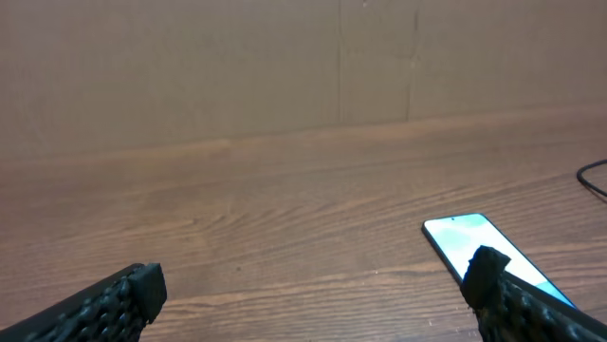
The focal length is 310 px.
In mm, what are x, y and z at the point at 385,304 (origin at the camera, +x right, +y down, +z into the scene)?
(73, 119, 276)

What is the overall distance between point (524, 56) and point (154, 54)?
0.71m

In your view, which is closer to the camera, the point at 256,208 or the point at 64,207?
the point at 256,208

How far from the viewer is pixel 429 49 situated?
0.59 m

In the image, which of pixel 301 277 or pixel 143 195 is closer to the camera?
pixel 301 277

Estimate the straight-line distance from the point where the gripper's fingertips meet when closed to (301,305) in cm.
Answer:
20.5

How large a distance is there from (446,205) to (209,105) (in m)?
0.45

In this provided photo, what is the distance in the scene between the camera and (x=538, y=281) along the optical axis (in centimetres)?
27.5

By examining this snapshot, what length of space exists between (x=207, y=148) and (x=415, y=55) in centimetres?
43.8

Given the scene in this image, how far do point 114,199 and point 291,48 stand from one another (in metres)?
0.39

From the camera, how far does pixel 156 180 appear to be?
1.621 feet

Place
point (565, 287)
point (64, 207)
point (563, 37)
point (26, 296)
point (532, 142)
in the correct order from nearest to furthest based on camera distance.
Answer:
point (565, 287), point (26, 296), point (64, 207), point (532, 142), point (563, 37)

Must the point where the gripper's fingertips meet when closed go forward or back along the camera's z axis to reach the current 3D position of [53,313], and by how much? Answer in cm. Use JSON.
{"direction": "back", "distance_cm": 3.1}

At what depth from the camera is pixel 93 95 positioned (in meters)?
0.56

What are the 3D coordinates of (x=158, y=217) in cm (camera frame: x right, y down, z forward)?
(-19.3, 6.0, 40.8)

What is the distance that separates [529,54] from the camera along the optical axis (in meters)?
0.61

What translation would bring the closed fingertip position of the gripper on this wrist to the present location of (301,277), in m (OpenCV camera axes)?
(-0.002, 0.072, 0.211)

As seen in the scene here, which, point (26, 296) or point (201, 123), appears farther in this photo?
point (201, 123)

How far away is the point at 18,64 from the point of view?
1.716ft

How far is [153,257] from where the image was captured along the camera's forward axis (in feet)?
1.13

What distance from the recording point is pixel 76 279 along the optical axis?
322mm

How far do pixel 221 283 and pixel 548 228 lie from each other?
36.5 centimetres

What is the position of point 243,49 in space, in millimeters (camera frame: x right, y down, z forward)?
(-110, -219, 553)

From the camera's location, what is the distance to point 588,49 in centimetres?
62.3

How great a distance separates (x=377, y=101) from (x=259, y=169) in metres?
0.29

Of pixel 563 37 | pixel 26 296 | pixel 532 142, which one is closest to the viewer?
pixel 26 296

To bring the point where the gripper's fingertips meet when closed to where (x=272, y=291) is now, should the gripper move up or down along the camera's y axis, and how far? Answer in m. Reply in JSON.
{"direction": "down", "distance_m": 0.081}
